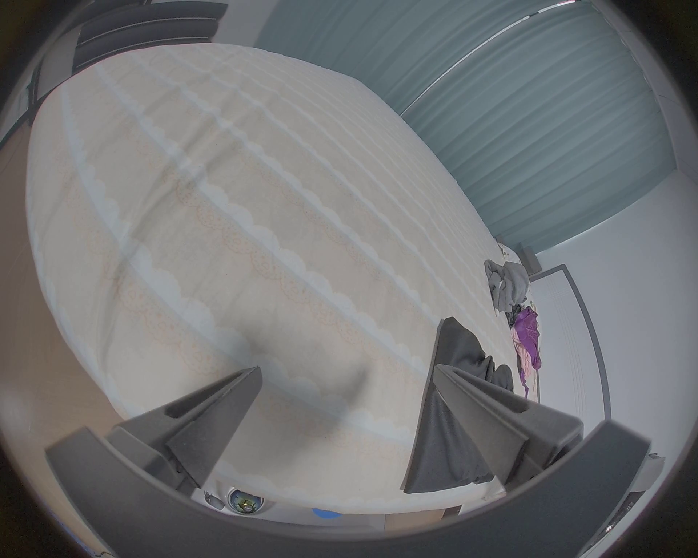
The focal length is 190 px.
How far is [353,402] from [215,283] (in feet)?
0.44

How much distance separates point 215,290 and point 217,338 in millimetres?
30

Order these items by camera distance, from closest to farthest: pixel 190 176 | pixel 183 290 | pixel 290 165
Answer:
pixel 183 290, pixel 190 176, pixel 290 165

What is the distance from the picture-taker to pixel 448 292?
301 mm

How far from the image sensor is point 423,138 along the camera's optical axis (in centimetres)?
117.4

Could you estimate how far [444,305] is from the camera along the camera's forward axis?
27.7 centimetres

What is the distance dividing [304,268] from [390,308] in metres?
0.10

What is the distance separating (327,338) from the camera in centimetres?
14.3

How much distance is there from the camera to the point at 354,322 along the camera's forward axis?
16.5 centimetres

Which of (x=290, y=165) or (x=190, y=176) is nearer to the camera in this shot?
(x=190, y=176)

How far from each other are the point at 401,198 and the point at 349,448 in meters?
0.36

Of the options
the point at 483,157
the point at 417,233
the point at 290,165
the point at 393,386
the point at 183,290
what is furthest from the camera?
the point at 483,157

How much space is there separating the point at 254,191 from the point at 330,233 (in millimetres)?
82

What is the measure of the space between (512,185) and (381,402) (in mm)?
1791

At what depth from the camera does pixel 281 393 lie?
10.7 centimetres

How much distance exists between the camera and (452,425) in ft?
0.56

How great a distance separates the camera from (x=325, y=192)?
0.21 meters

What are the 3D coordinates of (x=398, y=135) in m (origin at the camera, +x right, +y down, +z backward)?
(0.178, -0.513, -0.560)

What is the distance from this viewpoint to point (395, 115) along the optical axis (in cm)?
81.2

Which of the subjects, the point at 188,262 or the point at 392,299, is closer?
the point at 188,262

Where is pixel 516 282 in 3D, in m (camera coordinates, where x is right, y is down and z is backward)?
(0.529, 0.010, -0.469)

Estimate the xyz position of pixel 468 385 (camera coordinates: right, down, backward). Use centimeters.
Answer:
(5.1, 4.5, -6.5)

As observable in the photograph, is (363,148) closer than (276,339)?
No
